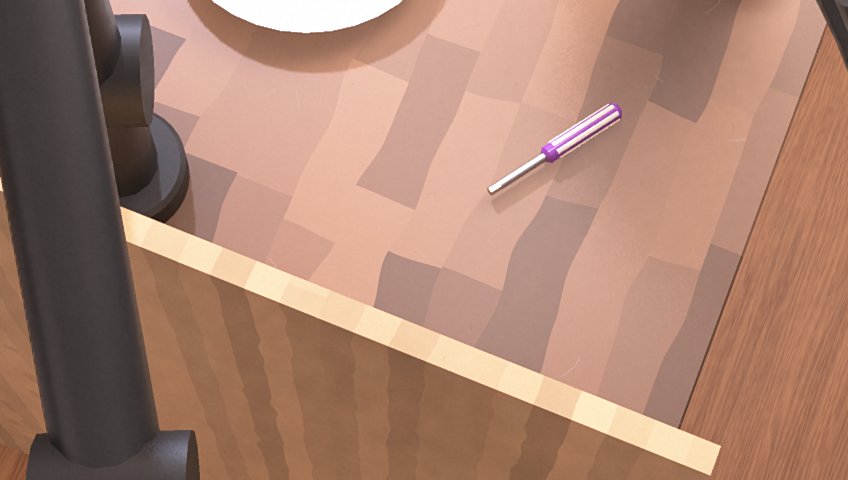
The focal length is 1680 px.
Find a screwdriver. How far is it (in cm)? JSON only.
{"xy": [565, 143], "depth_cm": 137.4}
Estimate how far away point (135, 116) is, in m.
1.170
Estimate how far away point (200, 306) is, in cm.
115.4
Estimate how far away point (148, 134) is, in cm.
128.7
